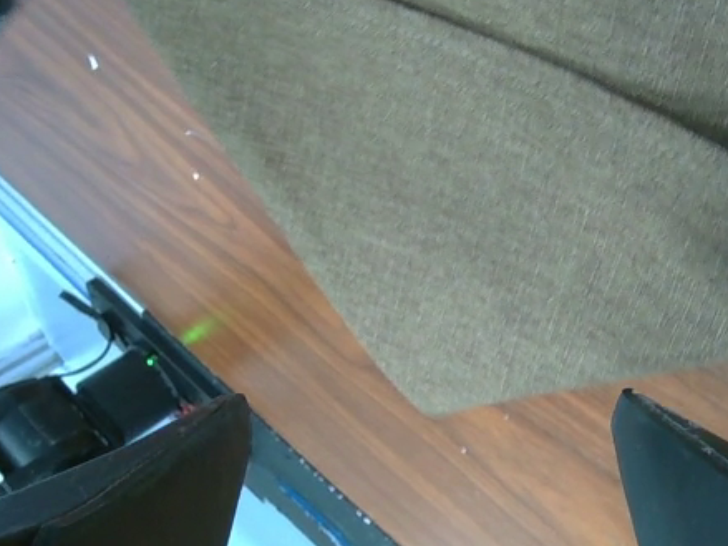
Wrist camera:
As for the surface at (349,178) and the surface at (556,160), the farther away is the surface at (349,178).
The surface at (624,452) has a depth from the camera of 0.133 meters.
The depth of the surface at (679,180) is 0.165 meters.
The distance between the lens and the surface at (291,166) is 0.272 meters.
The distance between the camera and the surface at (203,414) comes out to 0.129 meters.
